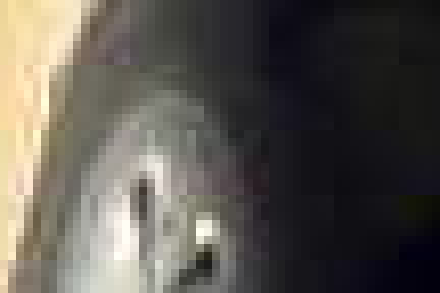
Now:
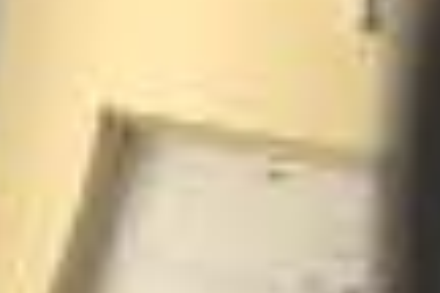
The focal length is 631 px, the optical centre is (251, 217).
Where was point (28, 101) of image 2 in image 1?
out of view
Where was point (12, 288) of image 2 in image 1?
out of view
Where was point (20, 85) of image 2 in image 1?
out of view
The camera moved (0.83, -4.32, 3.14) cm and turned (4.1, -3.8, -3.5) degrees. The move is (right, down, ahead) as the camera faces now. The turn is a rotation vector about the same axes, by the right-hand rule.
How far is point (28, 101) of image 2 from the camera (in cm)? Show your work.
Match in image 1: out of view, so can't triangulate
Estimated depth ≈ 385.6 cm
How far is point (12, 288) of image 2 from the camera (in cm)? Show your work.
Match in image 1: out of view, so can't triangulate
Estimated depth ≈ 349.0 cm
